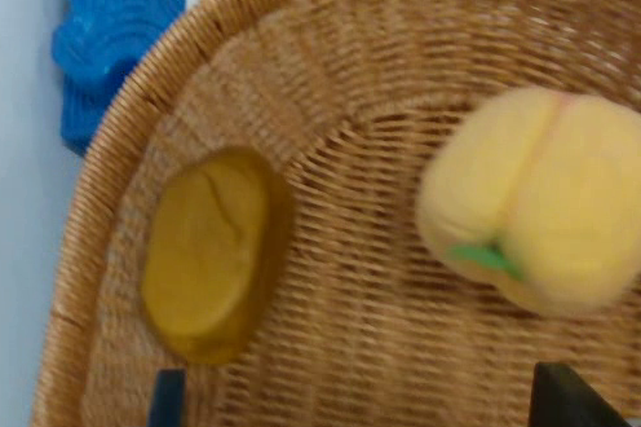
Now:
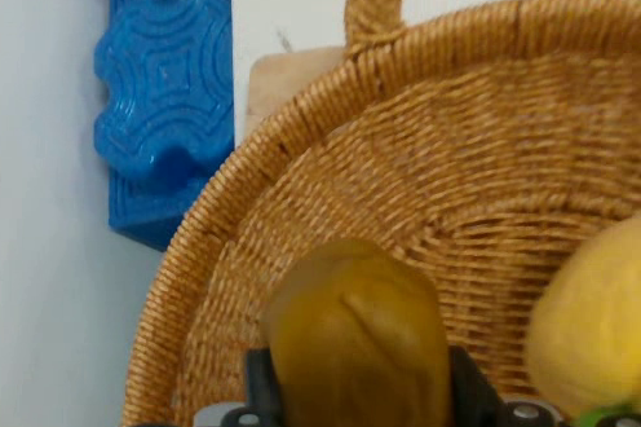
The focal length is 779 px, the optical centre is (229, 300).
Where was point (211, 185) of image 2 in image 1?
[151, 53]
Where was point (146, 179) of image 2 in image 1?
[98, 90]
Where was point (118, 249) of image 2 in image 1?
[68, 161]
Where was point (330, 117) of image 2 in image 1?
[261, 0]
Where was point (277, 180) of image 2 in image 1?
[212, 58]
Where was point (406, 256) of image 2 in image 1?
[325, 147]
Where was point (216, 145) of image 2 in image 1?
hidden
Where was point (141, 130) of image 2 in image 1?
[97, 42]
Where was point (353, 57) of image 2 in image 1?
out of view
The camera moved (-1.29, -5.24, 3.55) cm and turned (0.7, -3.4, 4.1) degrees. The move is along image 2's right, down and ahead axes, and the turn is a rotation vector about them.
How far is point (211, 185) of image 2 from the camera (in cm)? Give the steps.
Match in image 1: (151, 53)
Lens distortion: small
With the camera's turn undone = (151, 53) rotated by (-0.7, 3.4, -4.1) degrees = (181, 69)
Disparity in y = 69 - 185 = -116 px
Pixels from centre = 69 - 300 = -231 px
Depth = (focal length * move down - pixels from centre * move ahead) / disparity = (779 * (-5.24) - (-231) * 3.55) / (-116) = (-4081.96 - (-820.05)) / (-116) = -3261.91 / (-116) = 28.1 cm
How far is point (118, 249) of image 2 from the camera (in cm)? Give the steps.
Match in image 1: (68, 161)
Lens distortion: small
With the camera's turn undone = (68, 161) rotated by (-0.7, 3.4, -4.1) degrees = (107, 182)
Disparity in y = 182 - 249 = -67 px
Pixels from centre = 182 - 300 = -118 px
Depth = (focal length * move down - pixels from centre * move ahead) / disparity = (779 * (-5.24) - (-118) * 3.55) / (-67) = (-4081.96 - (-418.9)) / (-67) = -3663.06 / (-67) = 54.7 cm
